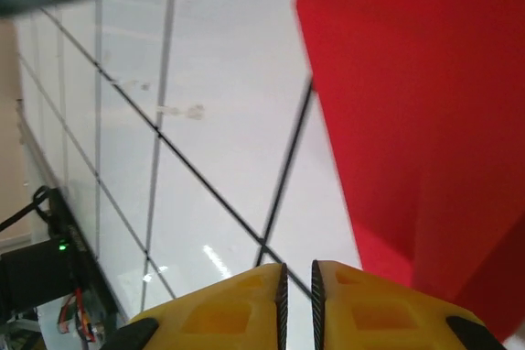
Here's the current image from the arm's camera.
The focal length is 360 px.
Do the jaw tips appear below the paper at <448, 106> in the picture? Yes.
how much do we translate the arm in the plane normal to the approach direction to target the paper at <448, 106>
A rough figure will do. Right by 36 millimetres and up by 42 millimetres.
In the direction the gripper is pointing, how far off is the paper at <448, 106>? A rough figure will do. About 15 millimetres.
